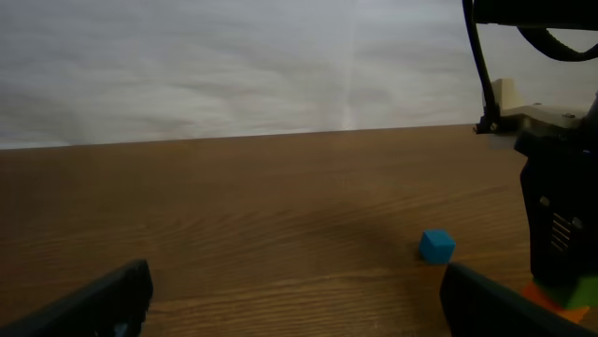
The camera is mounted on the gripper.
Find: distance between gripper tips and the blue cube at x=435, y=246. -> Approximately 29.3 cm.
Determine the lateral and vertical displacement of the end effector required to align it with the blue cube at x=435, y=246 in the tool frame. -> Right 14.7 cm, then down 15.3 cm.
